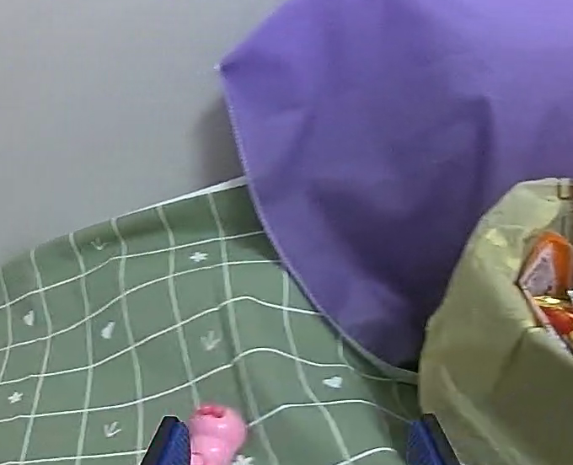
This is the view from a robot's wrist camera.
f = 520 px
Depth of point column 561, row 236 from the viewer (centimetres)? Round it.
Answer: Approximately 32 cm.
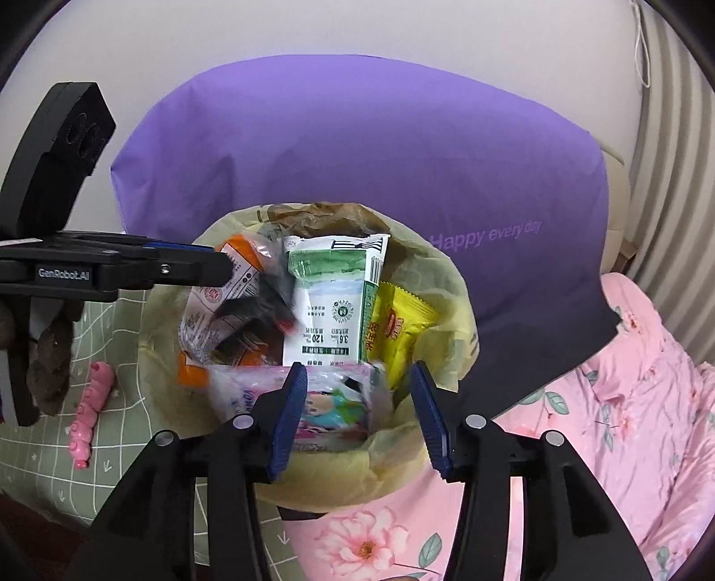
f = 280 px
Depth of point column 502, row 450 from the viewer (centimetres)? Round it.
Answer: Approximately 6 cm.
